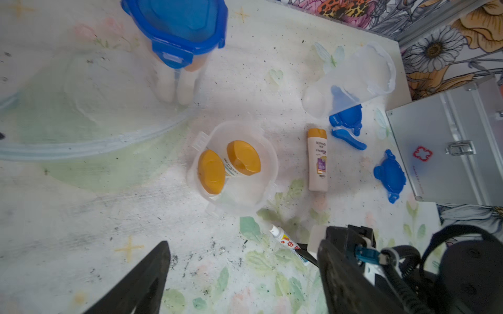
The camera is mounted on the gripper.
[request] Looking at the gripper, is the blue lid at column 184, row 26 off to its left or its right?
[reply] left
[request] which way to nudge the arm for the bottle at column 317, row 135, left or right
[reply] right
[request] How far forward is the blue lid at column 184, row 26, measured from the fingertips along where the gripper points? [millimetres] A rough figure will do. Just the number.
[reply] 119
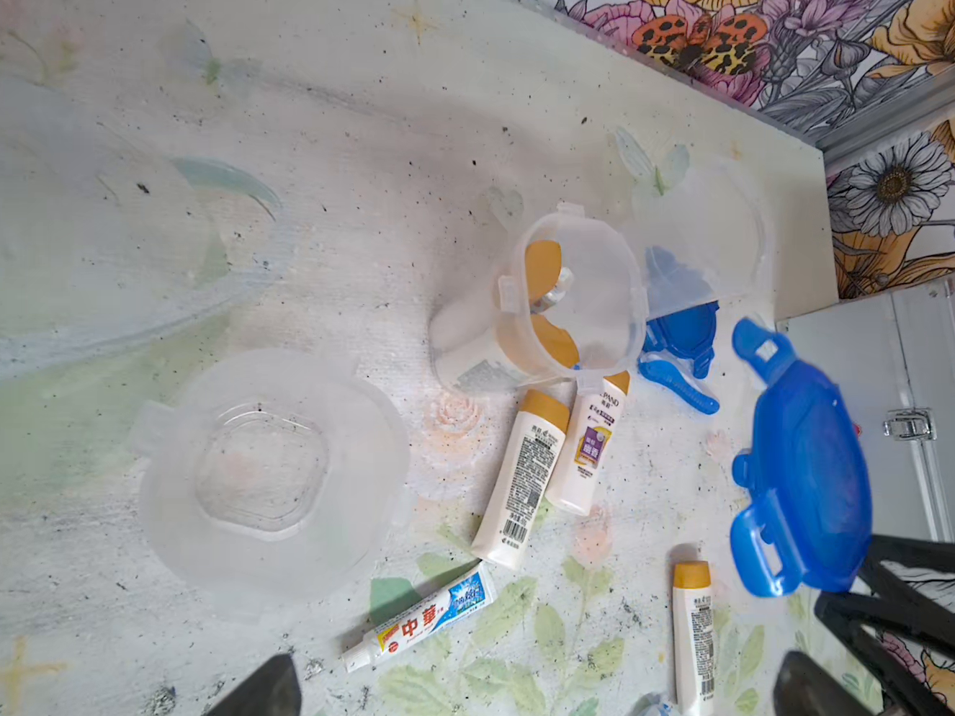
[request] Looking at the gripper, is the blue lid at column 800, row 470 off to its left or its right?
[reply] right
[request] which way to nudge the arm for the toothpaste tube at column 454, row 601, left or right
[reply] left
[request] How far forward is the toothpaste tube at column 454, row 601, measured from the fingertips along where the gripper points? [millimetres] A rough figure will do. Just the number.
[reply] 170
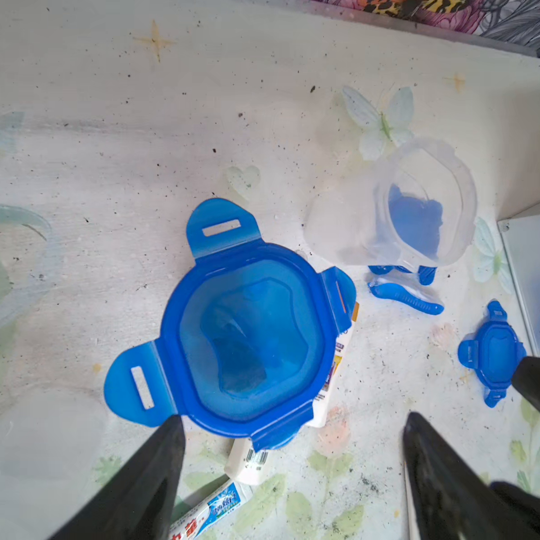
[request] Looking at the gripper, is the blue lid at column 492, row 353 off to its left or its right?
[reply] right
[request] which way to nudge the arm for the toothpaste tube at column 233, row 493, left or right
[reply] left
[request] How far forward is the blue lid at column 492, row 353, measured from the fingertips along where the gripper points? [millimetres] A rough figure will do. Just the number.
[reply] 242
